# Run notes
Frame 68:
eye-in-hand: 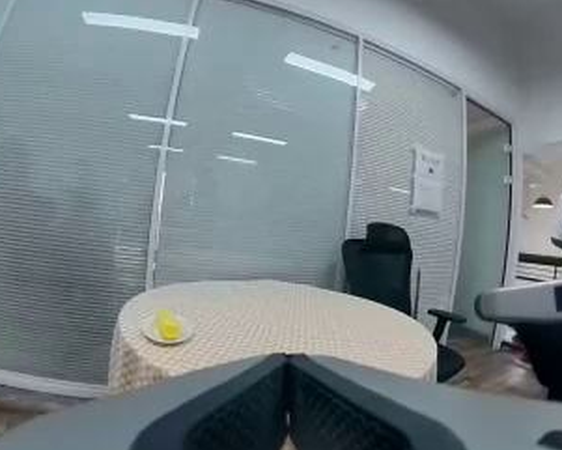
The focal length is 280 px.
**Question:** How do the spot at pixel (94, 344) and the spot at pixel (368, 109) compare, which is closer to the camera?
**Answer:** the spot at pixel (94, 344)

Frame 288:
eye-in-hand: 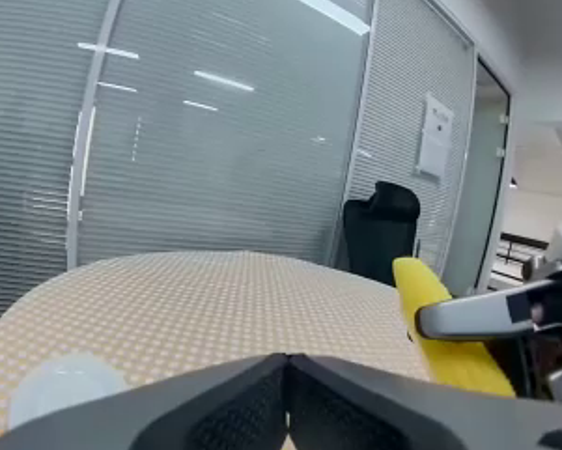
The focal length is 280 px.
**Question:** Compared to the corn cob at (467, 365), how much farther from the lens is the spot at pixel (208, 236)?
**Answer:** about 0.88 m

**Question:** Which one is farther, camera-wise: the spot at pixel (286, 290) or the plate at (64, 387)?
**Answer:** the spot at pixel (286, 290)

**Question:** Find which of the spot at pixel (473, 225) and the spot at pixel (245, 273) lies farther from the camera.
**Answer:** the spot at pixel (473, 225)

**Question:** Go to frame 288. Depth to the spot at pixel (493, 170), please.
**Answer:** about 2.26 m

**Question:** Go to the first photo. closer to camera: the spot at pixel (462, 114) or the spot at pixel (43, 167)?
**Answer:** the spot at pixel (43, 167)

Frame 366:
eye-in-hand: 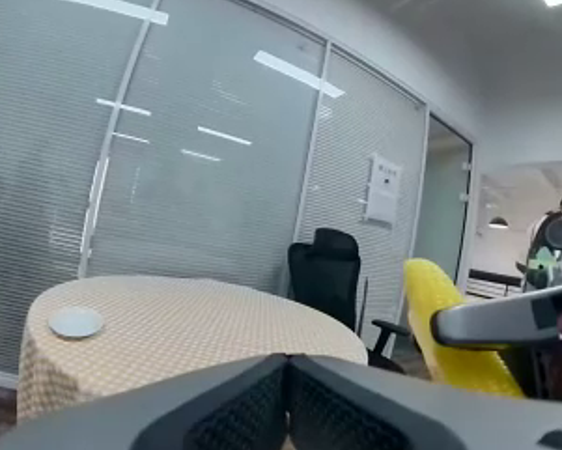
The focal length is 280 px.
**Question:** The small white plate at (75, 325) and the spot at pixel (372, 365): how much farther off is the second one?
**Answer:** about 0.82 m

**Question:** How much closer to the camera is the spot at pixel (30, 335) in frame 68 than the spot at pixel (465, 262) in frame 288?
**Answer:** 1.18 m

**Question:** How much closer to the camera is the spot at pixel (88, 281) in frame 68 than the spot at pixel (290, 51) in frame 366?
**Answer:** 0.35 m

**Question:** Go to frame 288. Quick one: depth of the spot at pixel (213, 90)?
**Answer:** about 0.92 m

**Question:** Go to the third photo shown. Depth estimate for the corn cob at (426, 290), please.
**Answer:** about 0.19 m

